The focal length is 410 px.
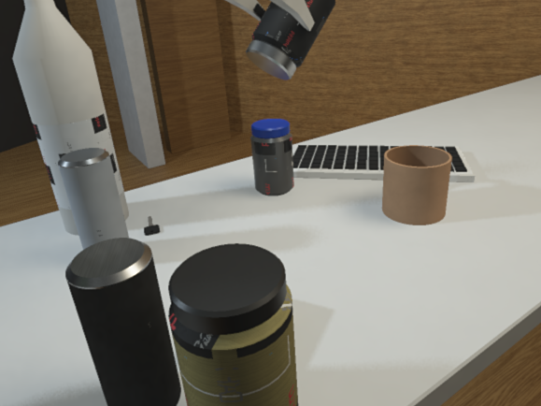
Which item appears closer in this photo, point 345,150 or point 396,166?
point 396,166

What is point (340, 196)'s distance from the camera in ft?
2.039

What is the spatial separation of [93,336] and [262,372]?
0.116m

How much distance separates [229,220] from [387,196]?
0.217 metres

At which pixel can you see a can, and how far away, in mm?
(126, 330), 267 mm

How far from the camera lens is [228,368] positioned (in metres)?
0.215

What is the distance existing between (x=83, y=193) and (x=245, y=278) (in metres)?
0.298

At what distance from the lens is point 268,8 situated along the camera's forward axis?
0.439 meters

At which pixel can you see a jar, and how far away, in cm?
(236,353), 21.1 cm

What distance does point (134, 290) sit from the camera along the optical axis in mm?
260

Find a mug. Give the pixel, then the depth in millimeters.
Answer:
[416,184], 509 millimeters

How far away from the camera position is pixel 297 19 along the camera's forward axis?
0.414 meters

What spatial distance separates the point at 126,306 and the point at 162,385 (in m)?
0.077

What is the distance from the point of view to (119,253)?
0.273 meters

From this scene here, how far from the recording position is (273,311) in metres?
0.217

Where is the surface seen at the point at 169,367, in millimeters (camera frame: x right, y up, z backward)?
(-72, -117, -305)

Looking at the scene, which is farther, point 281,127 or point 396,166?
point 281,127

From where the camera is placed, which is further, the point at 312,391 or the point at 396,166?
the point at 396,166

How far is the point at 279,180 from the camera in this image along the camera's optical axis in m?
0.622

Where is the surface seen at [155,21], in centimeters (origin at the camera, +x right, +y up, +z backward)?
(-73.0, 115.2, -259.2)
